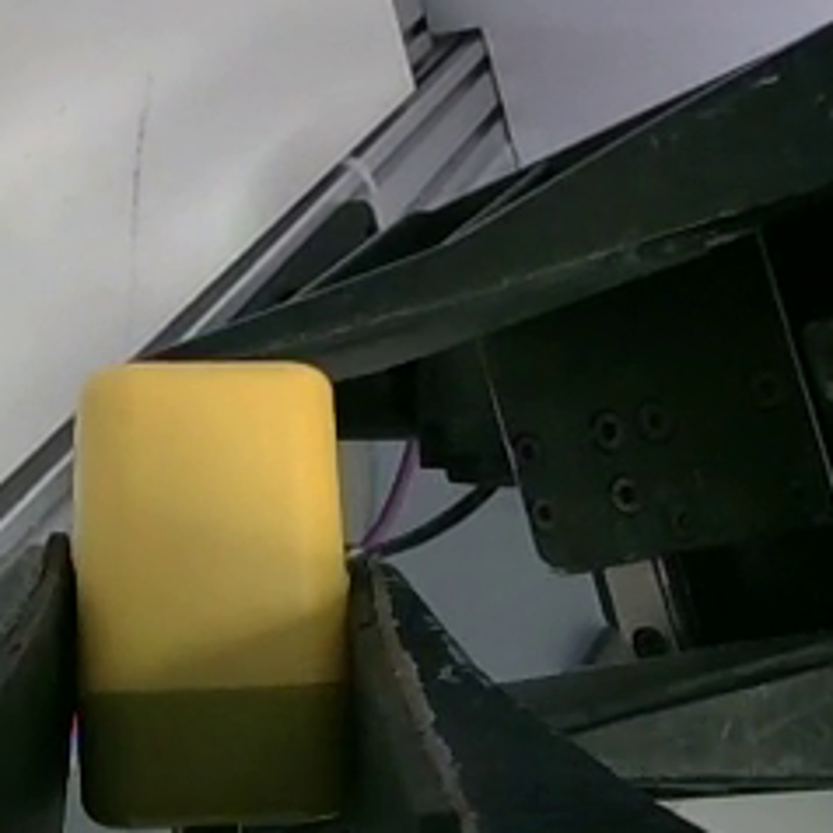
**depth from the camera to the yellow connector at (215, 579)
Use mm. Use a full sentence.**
From where the picture was taken, the yellow connector at (215, 579) is about 130 mm away.

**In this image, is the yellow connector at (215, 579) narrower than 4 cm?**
Yep.

